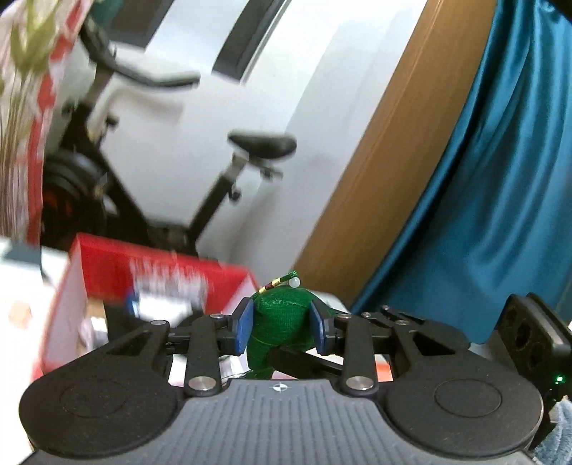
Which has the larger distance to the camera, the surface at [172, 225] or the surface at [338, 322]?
The surface at [172, 225]
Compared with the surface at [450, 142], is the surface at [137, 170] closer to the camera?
No
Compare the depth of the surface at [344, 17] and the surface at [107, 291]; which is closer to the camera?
The surface at [107, 291]
